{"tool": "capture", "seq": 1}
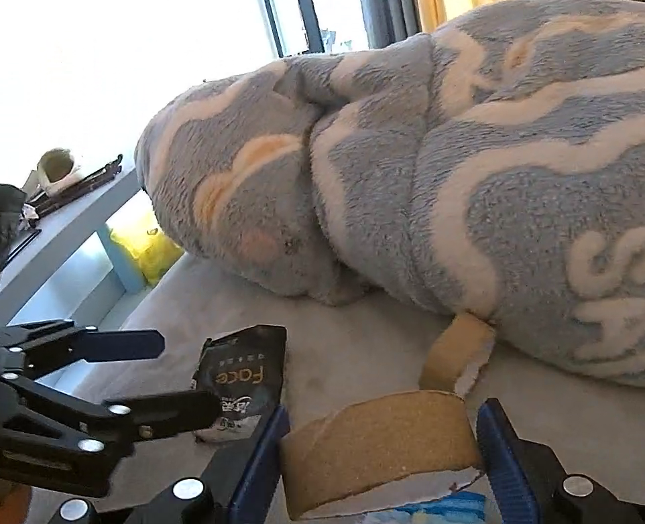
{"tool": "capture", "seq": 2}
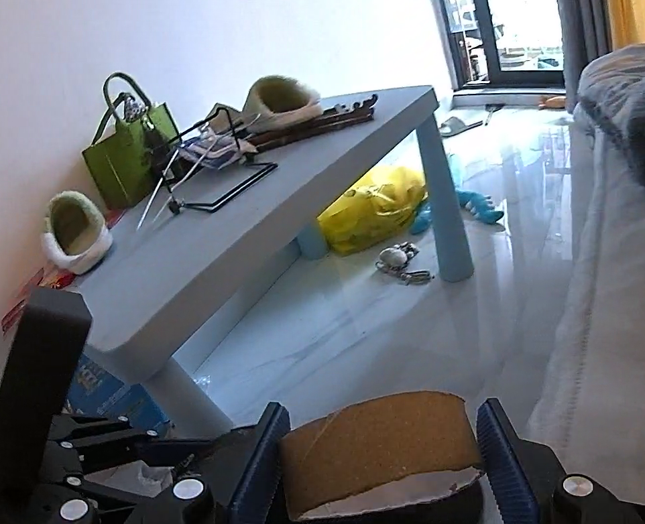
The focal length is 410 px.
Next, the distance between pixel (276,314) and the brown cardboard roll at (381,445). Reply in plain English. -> Roughly 1014 mm.
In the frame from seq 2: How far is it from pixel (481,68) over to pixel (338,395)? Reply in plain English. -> Around 2049 mm, point to point.
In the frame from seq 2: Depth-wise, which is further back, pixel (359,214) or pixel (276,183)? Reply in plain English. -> Farther: pixel (359,214)
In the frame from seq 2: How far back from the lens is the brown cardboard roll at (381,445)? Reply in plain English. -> Around 85 mm.
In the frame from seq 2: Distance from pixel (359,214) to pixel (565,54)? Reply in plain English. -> roughly 1234 mm
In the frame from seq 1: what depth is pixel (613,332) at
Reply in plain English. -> Maybe 156 mm.
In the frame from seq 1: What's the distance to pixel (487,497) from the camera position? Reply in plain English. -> It's roughly 150 mm from the lens.
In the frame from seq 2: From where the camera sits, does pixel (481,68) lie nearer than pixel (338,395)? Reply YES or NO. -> NO
